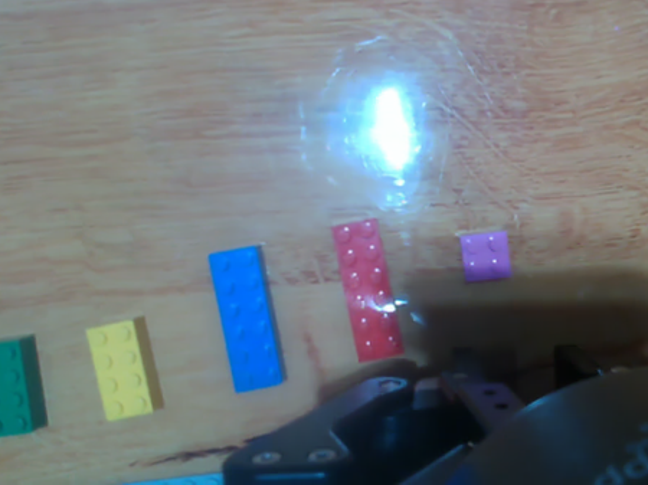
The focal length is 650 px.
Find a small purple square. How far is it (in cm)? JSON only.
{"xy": [486, 256], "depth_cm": 22.7}
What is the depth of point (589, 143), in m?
0.23
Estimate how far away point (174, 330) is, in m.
0.23
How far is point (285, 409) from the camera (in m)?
0.23
